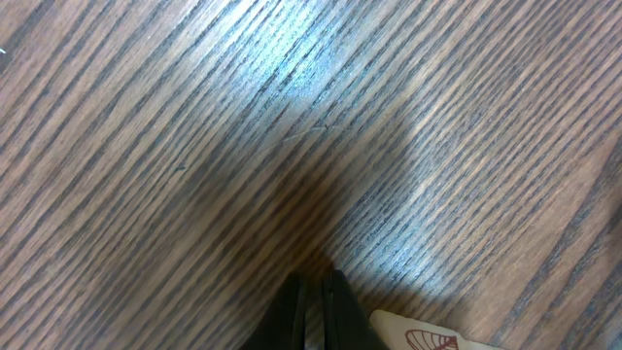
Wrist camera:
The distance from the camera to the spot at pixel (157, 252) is 9.5 cm.
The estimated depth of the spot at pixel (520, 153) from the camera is 9.4 cm.
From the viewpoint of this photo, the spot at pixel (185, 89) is 8.9 cm away.
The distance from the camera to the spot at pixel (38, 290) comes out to 9.6 cm.
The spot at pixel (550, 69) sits 9.1 cm from the camera.
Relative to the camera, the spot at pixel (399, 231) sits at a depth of 9.6 cm.
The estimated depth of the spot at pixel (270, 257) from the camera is 9.6 cm.
